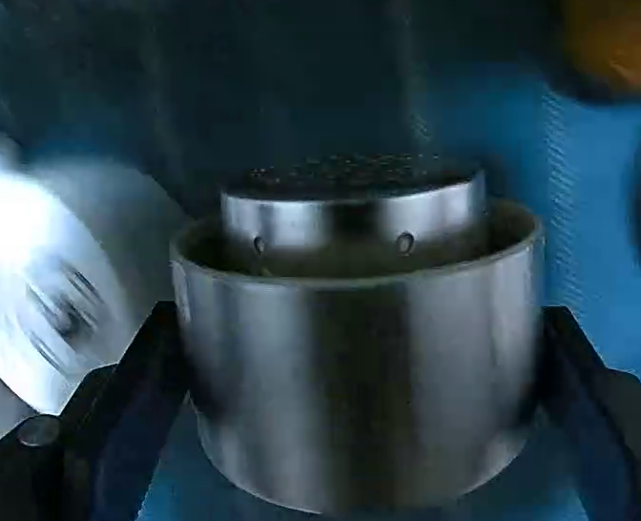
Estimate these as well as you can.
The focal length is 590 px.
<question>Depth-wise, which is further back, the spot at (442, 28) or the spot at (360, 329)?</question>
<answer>The spot at (442, 28).</answer>
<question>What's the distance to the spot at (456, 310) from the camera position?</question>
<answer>84 mm.</answer>
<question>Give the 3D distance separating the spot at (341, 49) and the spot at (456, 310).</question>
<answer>79 mm.</answer>
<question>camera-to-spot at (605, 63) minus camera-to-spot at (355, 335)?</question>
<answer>27 mm.</answer>
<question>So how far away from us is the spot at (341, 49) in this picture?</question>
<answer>134 mm.</answer>
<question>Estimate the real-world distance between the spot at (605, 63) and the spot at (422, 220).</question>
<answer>60 mm.</answer>
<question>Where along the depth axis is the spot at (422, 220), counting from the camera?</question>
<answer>92 mm.</answer>
